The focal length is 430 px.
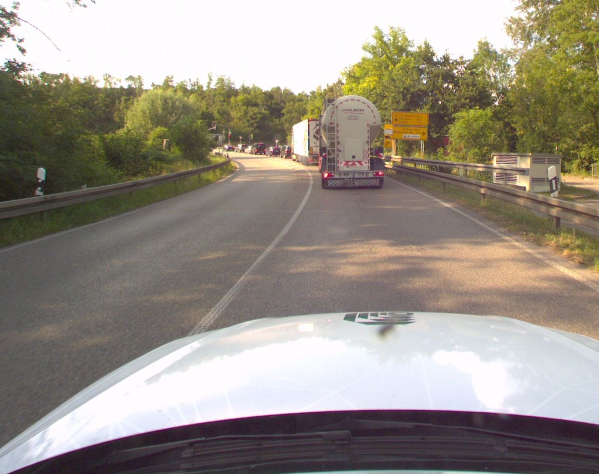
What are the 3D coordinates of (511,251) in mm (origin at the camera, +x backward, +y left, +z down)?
(-6173, -3214, 257)

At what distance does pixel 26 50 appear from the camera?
19723mm

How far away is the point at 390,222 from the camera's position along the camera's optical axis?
29.8ft

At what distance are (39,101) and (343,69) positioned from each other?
30110 mm

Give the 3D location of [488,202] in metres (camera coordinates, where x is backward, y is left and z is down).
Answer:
(-11.83, -5.55, -0.90)

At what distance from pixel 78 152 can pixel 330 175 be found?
817 centimetres

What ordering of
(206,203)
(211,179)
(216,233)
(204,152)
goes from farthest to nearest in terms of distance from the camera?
(204,152) > (211,179) > (206,203) > (216,233)

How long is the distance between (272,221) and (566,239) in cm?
603

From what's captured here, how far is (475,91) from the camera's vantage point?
34.8 meters

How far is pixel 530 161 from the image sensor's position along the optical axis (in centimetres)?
1771

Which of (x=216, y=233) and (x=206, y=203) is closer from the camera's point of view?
(x=216, y=233)

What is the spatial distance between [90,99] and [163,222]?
85.1 feet

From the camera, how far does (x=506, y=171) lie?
56.0 ft

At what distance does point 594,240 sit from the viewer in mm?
6406

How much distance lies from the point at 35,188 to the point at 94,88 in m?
25.7

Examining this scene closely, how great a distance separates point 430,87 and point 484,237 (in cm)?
3107

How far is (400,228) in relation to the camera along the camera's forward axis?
333 inches

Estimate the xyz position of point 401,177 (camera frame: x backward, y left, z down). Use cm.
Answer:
(-2151, -537, -295)

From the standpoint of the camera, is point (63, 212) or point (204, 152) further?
point (204, 152)

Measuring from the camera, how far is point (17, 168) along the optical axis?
975 centimetres

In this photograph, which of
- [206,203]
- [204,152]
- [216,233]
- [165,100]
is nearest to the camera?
[216,233]

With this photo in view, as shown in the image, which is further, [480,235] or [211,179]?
[211,179]

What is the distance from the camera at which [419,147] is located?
3694 centimetres
